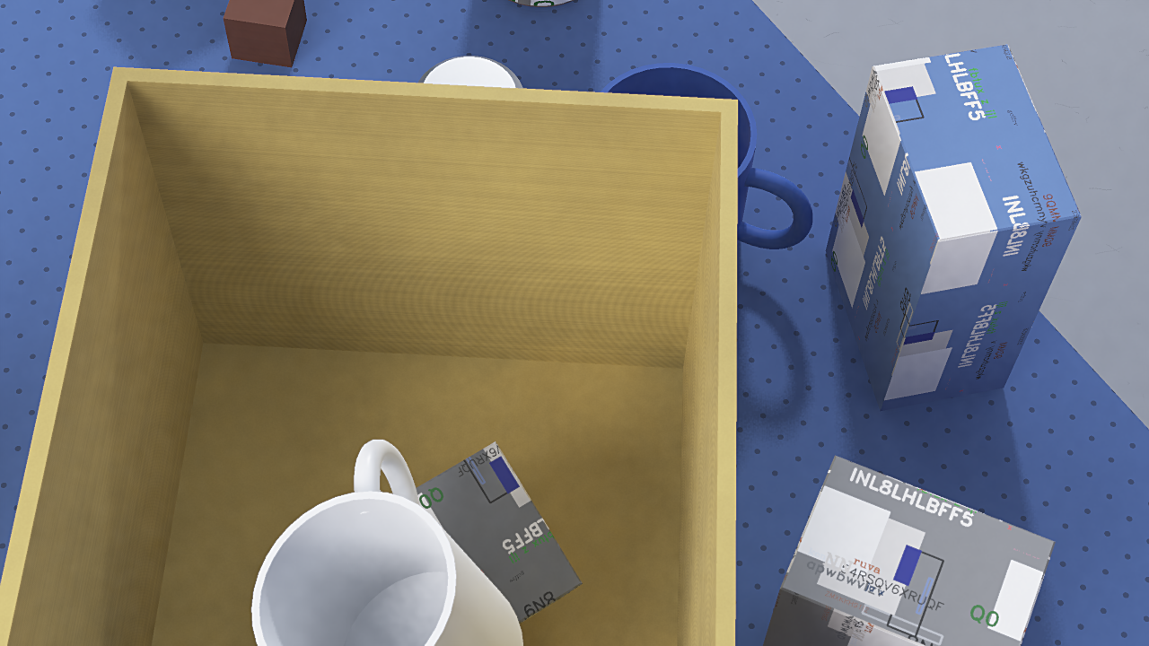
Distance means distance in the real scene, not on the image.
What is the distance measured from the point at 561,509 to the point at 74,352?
0.285 m

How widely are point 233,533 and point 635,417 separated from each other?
20.7cm

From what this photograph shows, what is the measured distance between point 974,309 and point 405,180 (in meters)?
0.273

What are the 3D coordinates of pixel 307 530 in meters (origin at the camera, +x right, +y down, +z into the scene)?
(-0.103, 0.080, 0.731)

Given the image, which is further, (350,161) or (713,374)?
(350,161)

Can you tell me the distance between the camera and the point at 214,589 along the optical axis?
901 millimetres

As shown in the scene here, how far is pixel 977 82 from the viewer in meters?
0.870

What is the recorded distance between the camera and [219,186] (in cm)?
84.6

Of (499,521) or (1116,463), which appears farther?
(1116,463)

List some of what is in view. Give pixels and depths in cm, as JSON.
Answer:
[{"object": "mug", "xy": [376, 573], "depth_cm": 78.1}]

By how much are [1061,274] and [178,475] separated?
122.8 centimetres

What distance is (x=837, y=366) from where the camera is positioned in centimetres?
97.5

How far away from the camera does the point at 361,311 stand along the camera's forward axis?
93.5 cm

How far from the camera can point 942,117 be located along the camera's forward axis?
33.84 inches

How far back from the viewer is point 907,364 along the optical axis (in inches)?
36.31

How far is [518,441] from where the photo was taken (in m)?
0.945

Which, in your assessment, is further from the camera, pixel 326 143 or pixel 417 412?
pixel 417 412

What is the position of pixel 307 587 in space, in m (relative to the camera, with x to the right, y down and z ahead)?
(-0.106, 0.105, 0.750)
